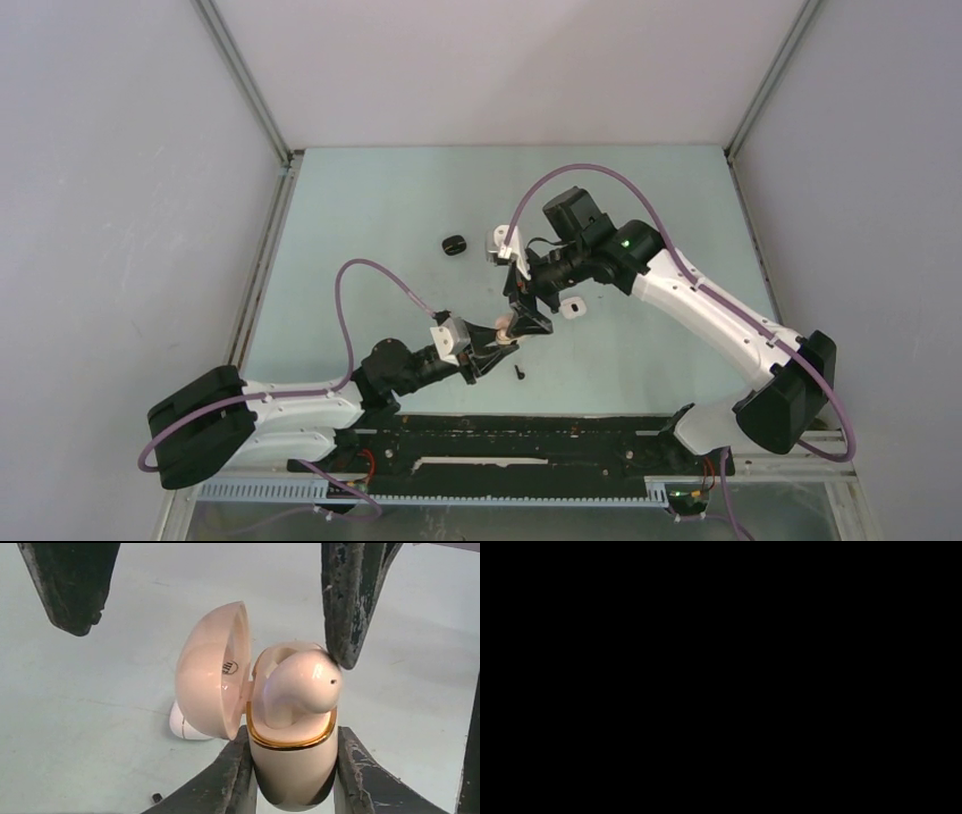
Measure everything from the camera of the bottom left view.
camera-to-spot at pixel (x=237, y=666) distance:
11.3 cm
lens-to-spot at pixel (x=340, y=781) distance:
10.7 cm
farther item, the spot at pixel (x=8, y=649) vs the spot at pixel (x=84, y=811):
The spot at pixel (x=8, y=649)
3D distance between the spot at pixel (x=302, y=603) and the spot at pixel (x=237, y=666):
43.2 cm
depth at the spot at pixel (x=302, y=603):
53.0 cm
the spot at pixel (x=151, y=748) depth value:
38.6 cm
camera-to-spot at pixel (x=420, y=693) distance:
40.3 cm
